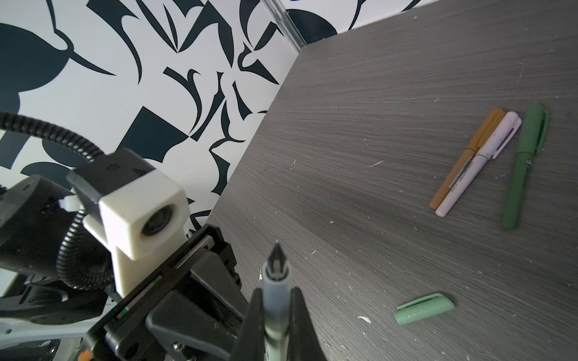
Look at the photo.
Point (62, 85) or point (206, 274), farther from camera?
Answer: Point (62, 85).
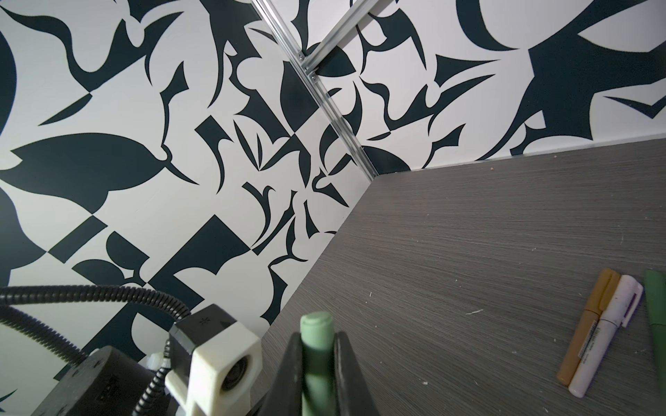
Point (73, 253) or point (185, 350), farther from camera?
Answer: Point (73, 253).
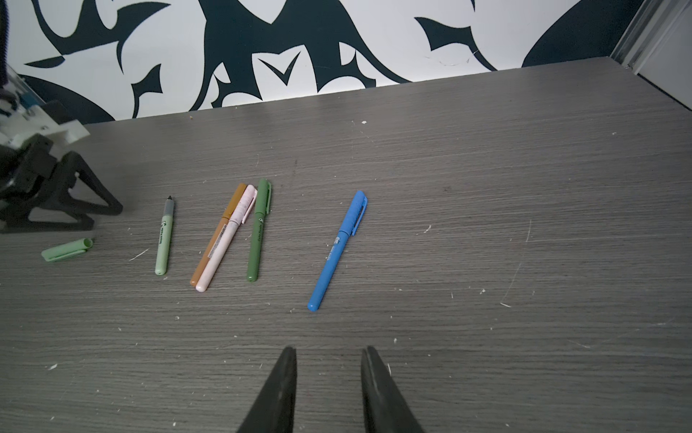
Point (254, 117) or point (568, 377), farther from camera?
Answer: Point (254, 117).
